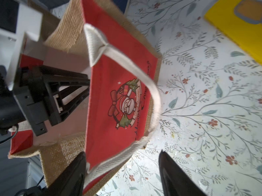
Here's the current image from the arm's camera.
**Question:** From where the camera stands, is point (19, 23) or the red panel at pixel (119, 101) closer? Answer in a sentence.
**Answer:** The closer one is point (19, 23).

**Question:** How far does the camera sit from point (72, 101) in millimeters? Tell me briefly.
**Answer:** Roughly 174 millimetres.

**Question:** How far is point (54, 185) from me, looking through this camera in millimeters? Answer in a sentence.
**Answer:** The camera is 60 millimetres from point (54, 185).

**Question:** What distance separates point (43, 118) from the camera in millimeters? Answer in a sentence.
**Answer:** It's roughly 129 millimetres from the lens.

